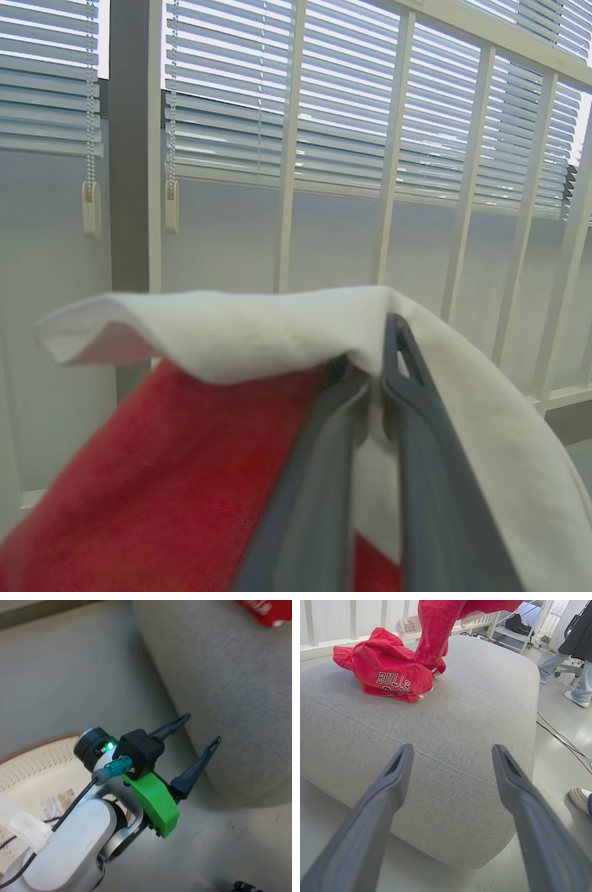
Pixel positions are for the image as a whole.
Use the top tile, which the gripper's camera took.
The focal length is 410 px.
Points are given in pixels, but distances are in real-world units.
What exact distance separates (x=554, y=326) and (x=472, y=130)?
1.926 ft

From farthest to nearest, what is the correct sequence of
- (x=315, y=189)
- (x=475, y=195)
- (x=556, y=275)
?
(x=556, y=275) > (x=475, y=195) > (x=315, y=189)

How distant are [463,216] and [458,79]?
0.266 meters

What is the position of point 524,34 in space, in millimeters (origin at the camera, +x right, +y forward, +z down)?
(437, 699, -506)

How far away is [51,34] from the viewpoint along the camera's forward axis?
0.564 meters

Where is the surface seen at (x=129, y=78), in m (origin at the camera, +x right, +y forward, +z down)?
(-0.234, 0.605, -0.310)

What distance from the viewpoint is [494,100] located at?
0.770 metres

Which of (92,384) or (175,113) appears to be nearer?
(175,113)

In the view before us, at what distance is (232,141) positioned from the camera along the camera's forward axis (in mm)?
671

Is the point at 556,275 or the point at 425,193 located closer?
the point at 425,193

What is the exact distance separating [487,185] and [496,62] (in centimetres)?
24.2

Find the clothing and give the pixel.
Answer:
[165, 477]

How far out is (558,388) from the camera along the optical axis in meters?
1.100

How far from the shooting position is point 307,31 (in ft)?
2.094

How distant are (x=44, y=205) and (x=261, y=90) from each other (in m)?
0.395

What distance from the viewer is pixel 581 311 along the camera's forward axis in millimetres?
1079

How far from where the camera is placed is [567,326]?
1.071 metres

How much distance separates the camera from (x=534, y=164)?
32.55 inches
